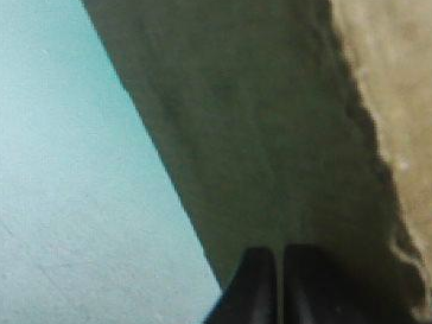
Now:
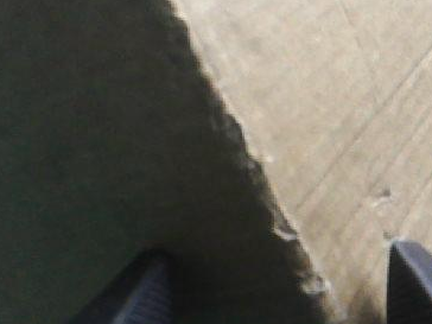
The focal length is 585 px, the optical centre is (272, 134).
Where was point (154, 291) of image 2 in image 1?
on the gripper
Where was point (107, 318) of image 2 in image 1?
on the gripper
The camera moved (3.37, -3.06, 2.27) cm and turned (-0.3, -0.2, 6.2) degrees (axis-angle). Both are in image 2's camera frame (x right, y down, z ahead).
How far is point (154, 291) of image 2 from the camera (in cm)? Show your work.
Same point in image 1: it moves with the camera, so can't triangulate
Depth ≈ 10.2 cm
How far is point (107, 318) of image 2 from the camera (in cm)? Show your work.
Same point in image 1: it moves with the camera, so can't triangulate
Depth ≈ 8.8 cm
